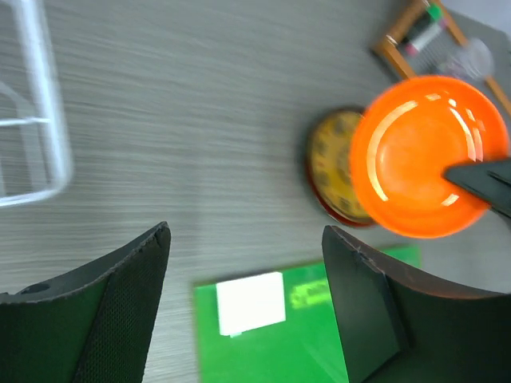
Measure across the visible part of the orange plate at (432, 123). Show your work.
Actual span ≈ 14.4 cm
Edges: (399, 233), (453, 78)
Apparent span = sqrt((453 - 399)^2 + (233 - 78)^2) = 164 px
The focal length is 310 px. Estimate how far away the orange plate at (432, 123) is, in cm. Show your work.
Distance = focal length * actual span / apparent span = 310 * 14.4 / 164 = 27.2 cm
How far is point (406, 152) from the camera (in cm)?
29.6
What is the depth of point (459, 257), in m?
0.485
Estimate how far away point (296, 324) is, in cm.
34.9
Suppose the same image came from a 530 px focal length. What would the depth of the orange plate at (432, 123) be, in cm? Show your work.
Distance = focal length * actual span / apparent span = 530 * 14.4 / 164 = 46.5 cm
